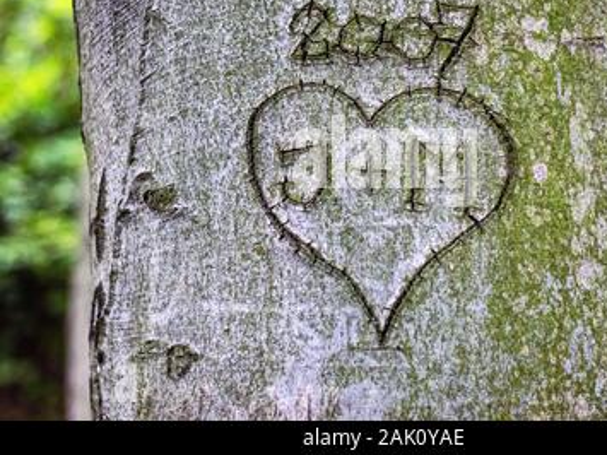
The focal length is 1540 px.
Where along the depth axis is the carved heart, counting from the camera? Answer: About 1.040m
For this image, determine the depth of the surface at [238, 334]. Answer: About 1.037m
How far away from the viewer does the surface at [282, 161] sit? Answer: About 1.054m
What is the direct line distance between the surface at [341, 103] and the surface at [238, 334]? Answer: About 0.171m
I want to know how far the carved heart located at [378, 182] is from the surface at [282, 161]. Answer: About 0.069m
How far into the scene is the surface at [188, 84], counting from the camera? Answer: About 1.075m
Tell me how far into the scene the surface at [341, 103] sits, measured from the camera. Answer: About 1.051m
